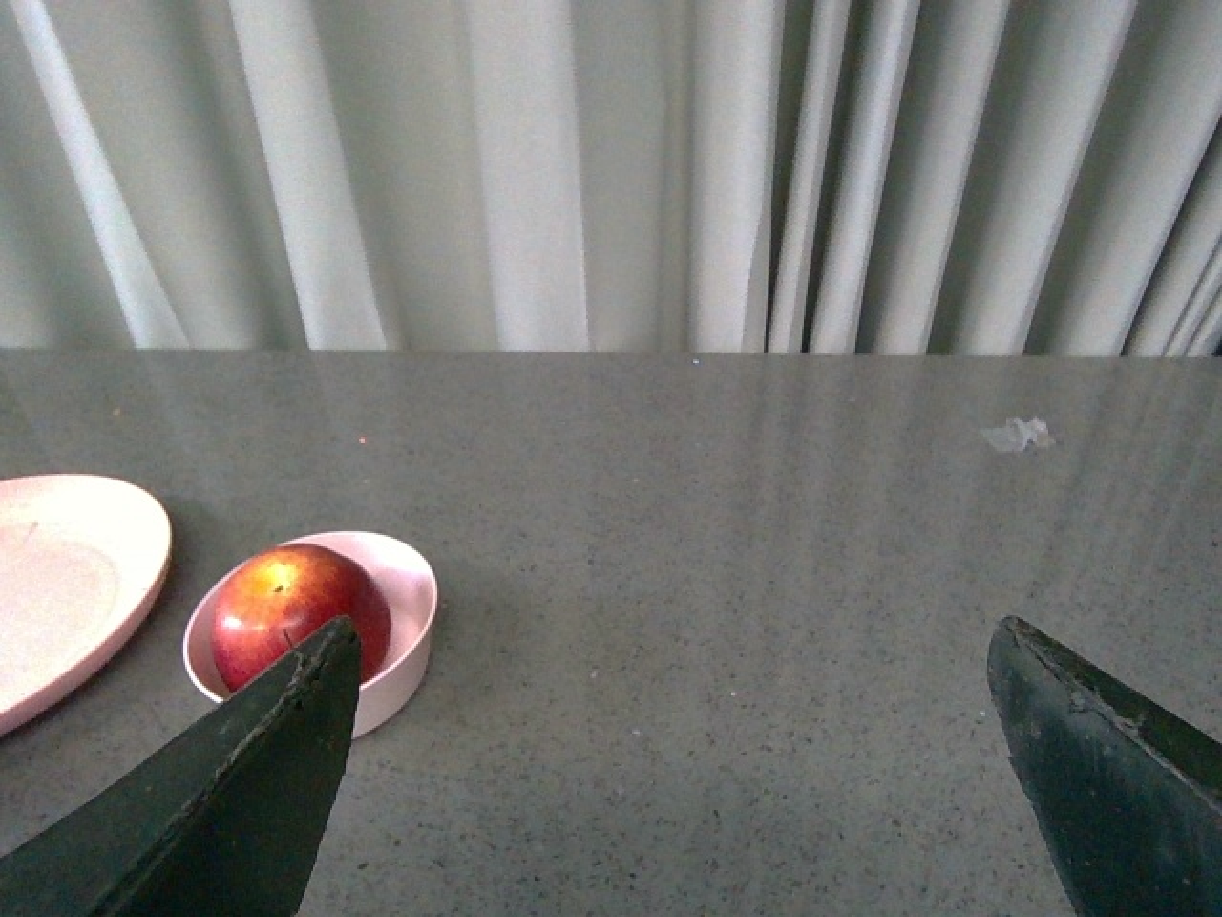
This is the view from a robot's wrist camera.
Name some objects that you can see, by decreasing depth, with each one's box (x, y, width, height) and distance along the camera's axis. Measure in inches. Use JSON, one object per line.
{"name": "gray curtain", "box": [0, 0, 1222, 355], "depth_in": 24.4}
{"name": "light pink plate", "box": [0, 474, 170, 262], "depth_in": 18.4}
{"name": "light pink plate", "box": [181, 531, 256, 206], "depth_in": 16.1}
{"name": "red apple", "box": [212, 544, 179, 148], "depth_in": 13.2}

